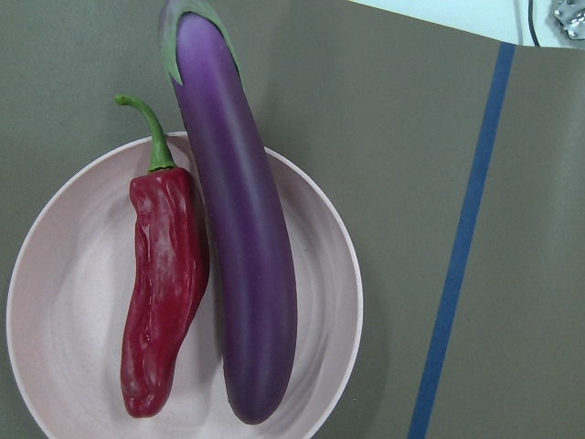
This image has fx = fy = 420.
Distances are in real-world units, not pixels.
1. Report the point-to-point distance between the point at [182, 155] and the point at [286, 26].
12.2 centimeters
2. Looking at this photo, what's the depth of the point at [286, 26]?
30.0 centimeters
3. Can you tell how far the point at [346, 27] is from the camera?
29.8 centimeters
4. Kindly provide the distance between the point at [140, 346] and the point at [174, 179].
9.1 centimeters
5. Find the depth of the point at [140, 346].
22.7 centimeters
